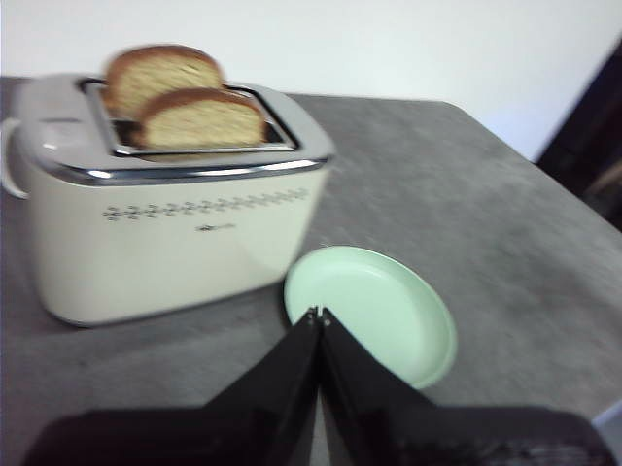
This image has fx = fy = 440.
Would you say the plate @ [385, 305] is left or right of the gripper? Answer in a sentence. To center on the plate, the arm must translate right.
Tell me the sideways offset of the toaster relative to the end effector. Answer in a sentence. The left-right offset of the toaster with respect to the end effector is 137 millimetres left.
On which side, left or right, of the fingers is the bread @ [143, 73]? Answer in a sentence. The side of the gripper that the bread @ [143, 73] is on is the left.
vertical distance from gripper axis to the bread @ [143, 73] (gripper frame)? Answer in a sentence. The gripper-frame vertical offset from the gripper line to the bread @ [143, 73] comes out to 68 millimetres up.
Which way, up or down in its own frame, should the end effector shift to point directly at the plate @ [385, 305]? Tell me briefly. The gripper should go down.
